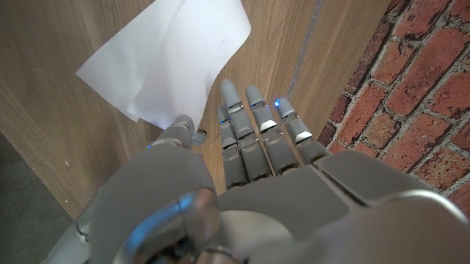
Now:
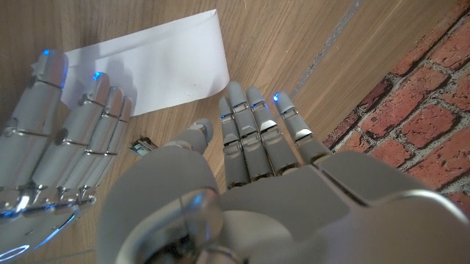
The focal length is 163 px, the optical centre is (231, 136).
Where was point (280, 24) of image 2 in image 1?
out of view
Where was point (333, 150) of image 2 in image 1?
[369, 75]
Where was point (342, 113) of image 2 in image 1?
[369, 28]
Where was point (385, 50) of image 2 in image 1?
out of view
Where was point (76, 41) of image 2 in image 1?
[101, 36]
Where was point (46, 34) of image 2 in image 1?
[75, 37]
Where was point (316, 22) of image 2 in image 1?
out of view
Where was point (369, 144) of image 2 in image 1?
[413, 47]
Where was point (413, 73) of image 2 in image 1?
out of view
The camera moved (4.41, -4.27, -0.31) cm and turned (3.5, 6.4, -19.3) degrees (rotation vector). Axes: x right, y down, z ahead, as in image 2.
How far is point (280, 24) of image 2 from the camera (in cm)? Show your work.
In image 1: out of view, so can't triangulate
Depth by eye ≈ 24.7 cm
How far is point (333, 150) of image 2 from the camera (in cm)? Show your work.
In image 1: (369, 75)
Lens distortion: small, but non-square pixels can throw off triangulation
Depth by eye ≈ 52.2 cm
